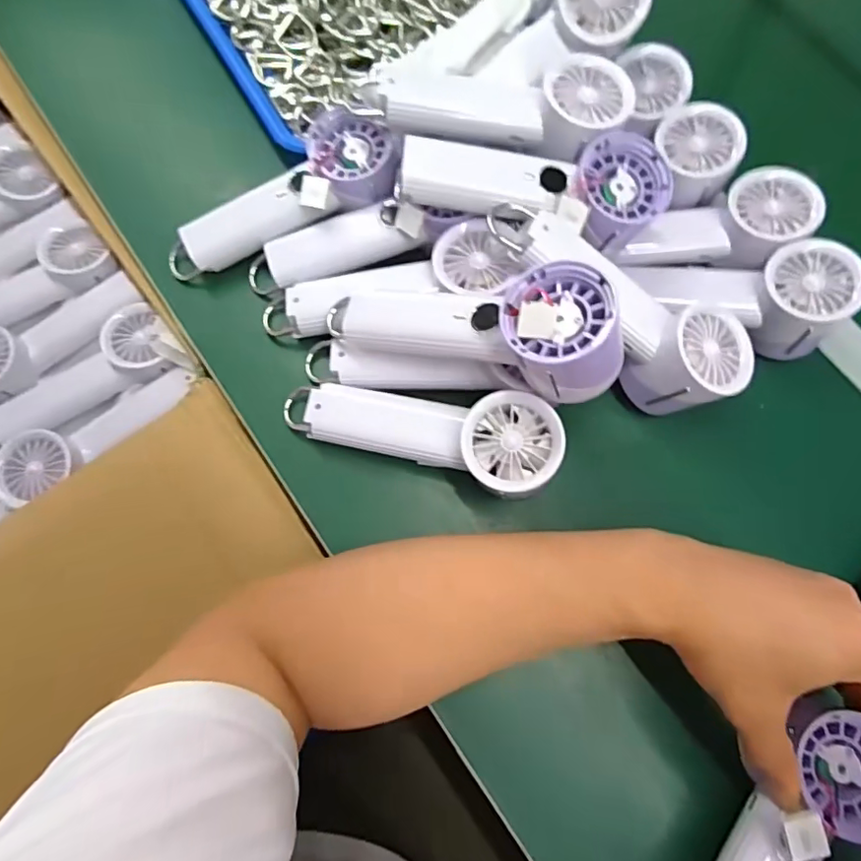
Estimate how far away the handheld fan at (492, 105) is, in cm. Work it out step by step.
Opposite edges: (389, 125), (635, 94)
Physical size ≈ 17.6 cm
Size in pixels = √((635 − 389)² + (125 − 94)²) = 248 px
Focal length ≈ 550 px
Distance from the camera = focal length × physical size ÷ size in pixels = 550 × 17.6 ÷ 248 = 39.0 cm
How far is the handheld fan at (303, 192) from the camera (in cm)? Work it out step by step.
Opposite edges: (170, 251), (402, 149)
Physical size ≈ 19.3 cm
Size in pixels = √((402 − 170)² + (251 − 149)²) = 253 px
Distance from the camera = focal length × physical size ÷ size in pixels = 550 × 19.3 ÷ 253 = 42.0 cm
